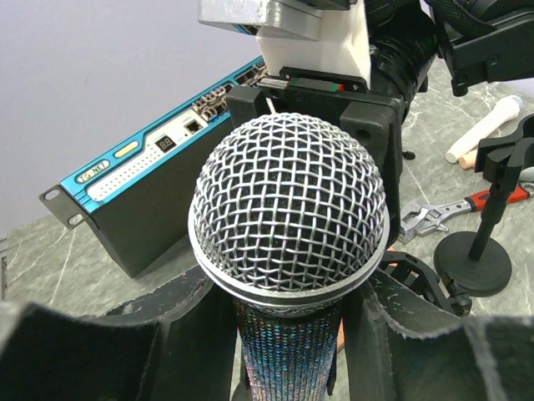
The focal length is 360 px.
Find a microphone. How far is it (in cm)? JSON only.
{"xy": [289, 219], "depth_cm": 8.2}
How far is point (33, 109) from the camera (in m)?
0.598
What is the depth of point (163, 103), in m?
0.704
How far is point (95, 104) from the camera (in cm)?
64.1
